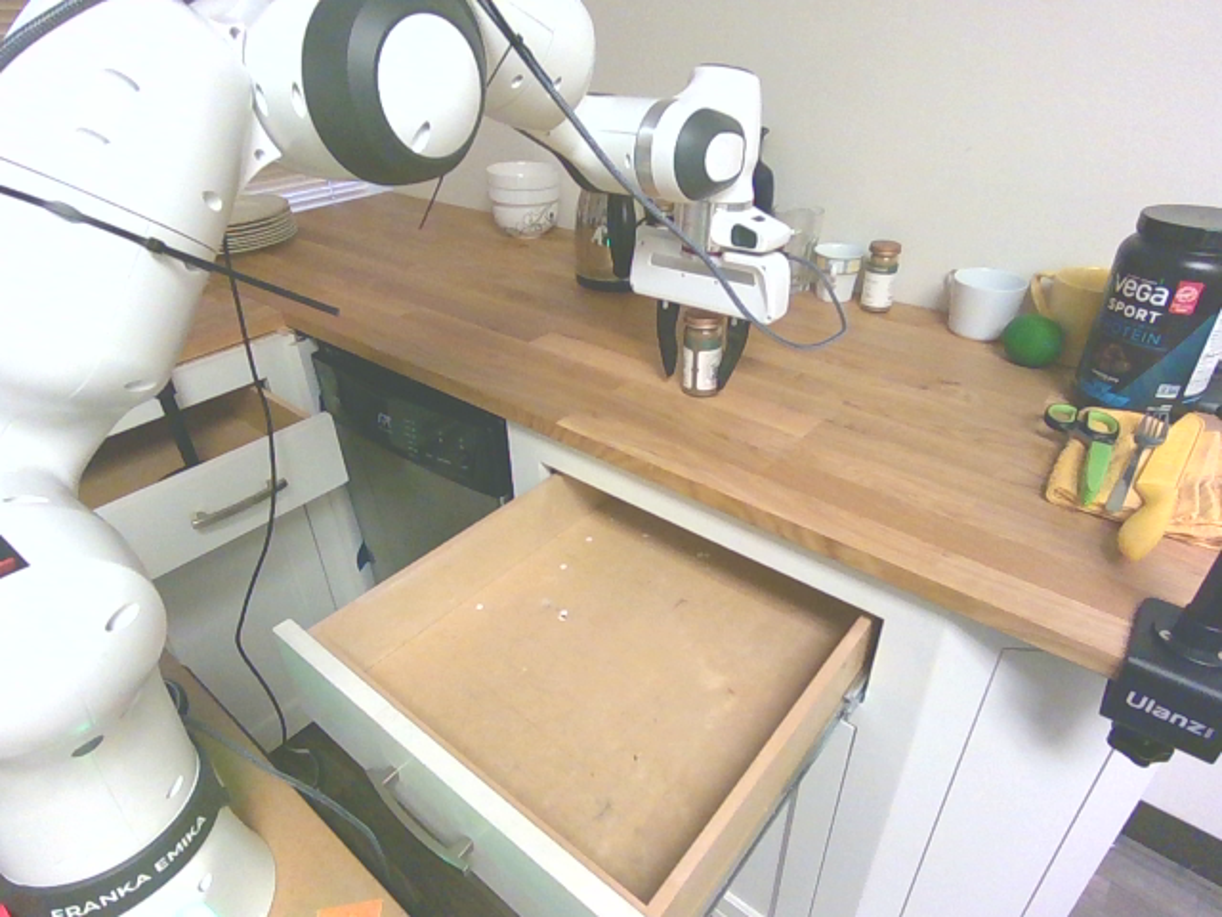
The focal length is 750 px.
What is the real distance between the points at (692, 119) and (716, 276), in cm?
19.3
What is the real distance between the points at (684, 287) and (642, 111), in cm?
21.5
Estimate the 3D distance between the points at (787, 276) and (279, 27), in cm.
57.2
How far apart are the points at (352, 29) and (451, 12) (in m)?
0.06
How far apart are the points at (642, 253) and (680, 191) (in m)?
0.18
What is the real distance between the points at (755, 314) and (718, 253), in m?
0.08
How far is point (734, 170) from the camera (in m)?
0.74
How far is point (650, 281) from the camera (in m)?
0.90
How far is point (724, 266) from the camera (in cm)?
83.8
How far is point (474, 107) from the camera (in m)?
0.41
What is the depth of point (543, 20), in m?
0.49
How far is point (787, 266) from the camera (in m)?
0.82
